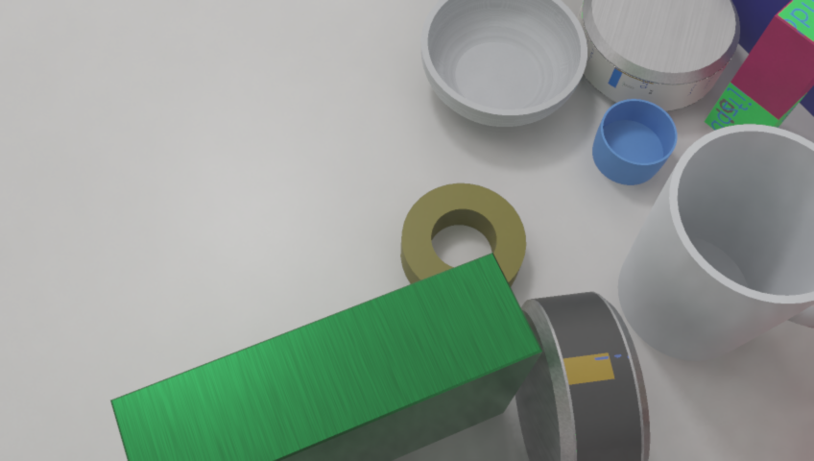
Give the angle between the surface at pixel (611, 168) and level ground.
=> 87°
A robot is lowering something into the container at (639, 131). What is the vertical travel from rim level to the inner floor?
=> 1.8 cm
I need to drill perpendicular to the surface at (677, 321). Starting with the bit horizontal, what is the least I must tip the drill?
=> 3°
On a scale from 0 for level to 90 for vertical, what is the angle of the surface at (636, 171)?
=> 89°
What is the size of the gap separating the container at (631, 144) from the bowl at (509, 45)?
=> 2.0 cm
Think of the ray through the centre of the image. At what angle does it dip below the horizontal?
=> 65°
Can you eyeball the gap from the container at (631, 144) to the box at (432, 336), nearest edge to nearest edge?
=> 11.5 cm
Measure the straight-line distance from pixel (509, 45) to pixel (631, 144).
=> 8.9 cm
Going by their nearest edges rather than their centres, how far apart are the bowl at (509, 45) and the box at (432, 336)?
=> 10.6 cm
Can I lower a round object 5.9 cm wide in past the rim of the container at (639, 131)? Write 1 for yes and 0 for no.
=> 0
